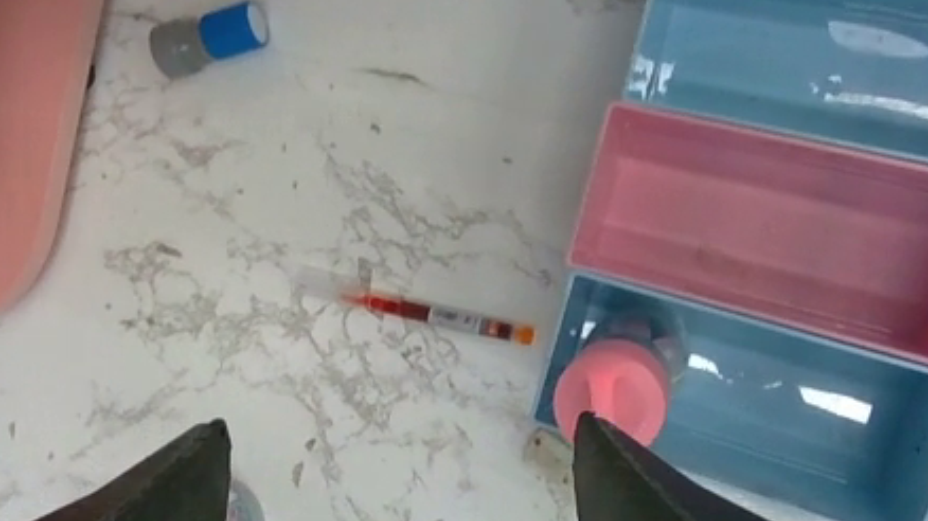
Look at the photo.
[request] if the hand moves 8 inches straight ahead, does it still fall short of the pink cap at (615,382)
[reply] no
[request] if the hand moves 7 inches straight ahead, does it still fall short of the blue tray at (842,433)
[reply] no
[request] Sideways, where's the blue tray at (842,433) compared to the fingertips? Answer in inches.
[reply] right: 8.3
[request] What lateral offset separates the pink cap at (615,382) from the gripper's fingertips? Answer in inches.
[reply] right: 3.1
